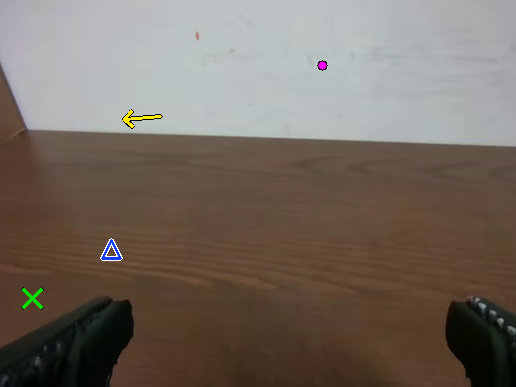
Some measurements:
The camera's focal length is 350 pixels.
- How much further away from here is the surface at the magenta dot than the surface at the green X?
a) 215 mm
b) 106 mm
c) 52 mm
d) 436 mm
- a
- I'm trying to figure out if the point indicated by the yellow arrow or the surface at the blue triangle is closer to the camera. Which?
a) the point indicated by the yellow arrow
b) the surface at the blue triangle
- b
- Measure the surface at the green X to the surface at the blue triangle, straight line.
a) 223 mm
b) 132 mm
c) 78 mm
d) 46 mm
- c
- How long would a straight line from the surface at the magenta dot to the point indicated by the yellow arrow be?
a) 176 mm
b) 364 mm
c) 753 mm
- b
